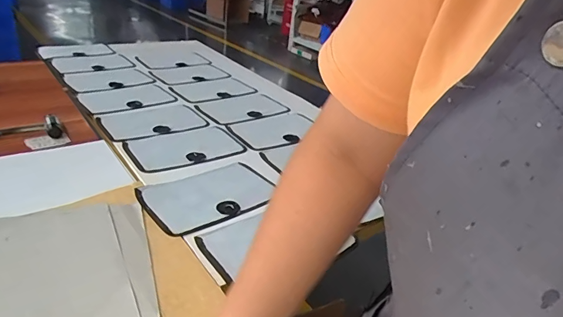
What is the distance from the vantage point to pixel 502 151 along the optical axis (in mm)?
150

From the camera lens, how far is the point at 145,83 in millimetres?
1125

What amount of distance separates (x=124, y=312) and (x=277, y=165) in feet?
1.461

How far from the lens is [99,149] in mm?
799

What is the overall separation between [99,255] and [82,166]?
0.301 m

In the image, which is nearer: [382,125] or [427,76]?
[427,76]

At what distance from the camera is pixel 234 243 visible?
1.939ft

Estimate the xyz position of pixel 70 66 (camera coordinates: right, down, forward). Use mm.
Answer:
(-610, -266, 1179)

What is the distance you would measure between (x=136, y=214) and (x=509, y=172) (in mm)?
572

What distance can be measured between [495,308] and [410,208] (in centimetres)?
5.9

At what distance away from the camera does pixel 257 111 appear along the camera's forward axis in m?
1.032

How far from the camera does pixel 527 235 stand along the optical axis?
13.9 centimetres

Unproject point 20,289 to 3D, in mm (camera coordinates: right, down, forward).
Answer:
(-314, 157, 490)

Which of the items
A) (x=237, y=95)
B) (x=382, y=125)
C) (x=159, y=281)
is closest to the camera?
(x=382, y=125)

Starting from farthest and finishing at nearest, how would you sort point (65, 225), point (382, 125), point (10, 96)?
1. point (10, 96)
2. point (65, 225)
3. point (382, 125)

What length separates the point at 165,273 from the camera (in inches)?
20.57

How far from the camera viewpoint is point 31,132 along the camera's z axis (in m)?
0.794

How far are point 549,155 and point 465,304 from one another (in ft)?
0.198

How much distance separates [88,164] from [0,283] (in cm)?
33.0

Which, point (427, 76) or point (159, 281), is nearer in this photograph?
point (427, 76)

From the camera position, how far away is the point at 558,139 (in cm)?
13.7

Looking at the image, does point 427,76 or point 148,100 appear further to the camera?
point 148,100

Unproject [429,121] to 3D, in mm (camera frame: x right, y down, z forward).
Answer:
(68, -17, 186)
